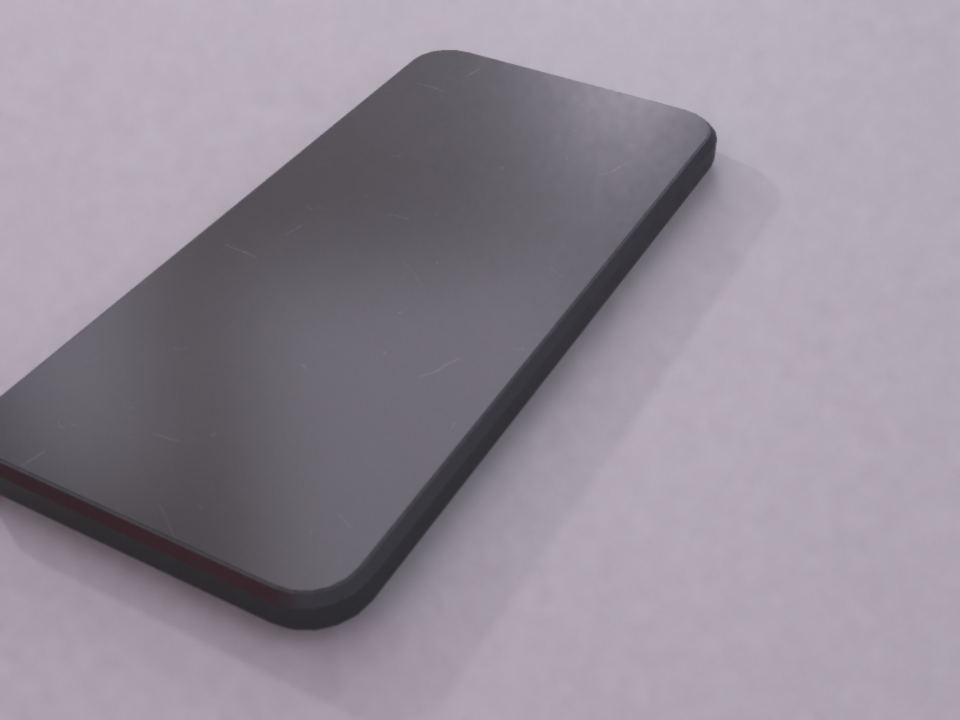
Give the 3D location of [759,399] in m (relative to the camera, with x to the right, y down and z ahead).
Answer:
(0.050, 0.007, 0.240)

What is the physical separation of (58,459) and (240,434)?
0.03 meters

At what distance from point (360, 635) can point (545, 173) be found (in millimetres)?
118

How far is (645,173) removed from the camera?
0.28 meters

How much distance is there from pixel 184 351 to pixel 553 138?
0.10 meters

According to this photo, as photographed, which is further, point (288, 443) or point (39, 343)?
point (39, 343)

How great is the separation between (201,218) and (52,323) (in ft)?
0.14

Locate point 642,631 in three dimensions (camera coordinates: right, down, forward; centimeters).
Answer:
(2.4, 4.1, 20.1)

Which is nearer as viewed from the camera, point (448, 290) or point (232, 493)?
point (232, 493)

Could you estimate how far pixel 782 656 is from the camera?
0.20m

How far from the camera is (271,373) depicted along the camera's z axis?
23.3cm

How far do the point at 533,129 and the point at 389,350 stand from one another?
0.262ft

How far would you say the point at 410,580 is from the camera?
209mm

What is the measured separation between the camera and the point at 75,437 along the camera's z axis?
0.725ft

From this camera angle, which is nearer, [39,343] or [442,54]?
[39,343]

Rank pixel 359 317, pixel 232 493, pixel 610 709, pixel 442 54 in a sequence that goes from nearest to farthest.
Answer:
pixel 610 709 < pixel 232 493 < pixel 359 317 < pixel 442 54

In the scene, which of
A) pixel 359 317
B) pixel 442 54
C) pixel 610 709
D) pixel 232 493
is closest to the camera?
pixel 610 709

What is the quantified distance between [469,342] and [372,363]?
1.8cm

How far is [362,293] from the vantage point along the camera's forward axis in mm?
250

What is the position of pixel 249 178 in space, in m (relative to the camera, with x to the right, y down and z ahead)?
(-0.050, -0.040, 0.295)

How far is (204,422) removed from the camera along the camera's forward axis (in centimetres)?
22.4

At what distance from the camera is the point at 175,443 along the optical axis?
0.721ft

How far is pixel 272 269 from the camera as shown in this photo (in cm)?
25.6
